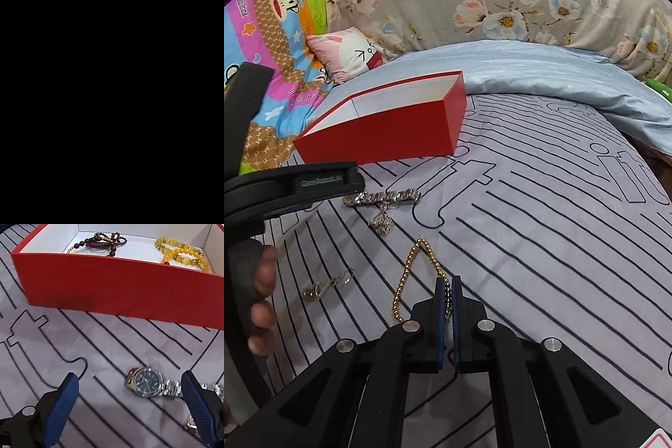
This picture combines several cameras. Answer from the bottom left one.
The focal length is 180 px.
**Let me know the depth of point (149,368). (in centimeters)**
~14.1 cm.

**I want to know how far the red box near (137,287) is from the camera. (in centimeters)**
~14.0 cm.

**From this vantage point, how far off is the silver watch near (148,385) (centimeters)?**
~13.4 cm.

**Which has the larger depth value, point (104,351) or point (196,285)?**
Point (104,351).

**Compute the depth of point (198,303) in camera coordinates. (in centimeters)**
~14.2 cm.

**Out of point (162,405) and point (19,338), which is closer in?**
Point (162,405).

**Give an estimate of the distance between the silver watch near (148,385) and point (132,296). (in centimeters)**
~7.3 cm.

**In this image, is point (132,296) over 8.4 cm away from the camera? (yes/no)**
Yes.

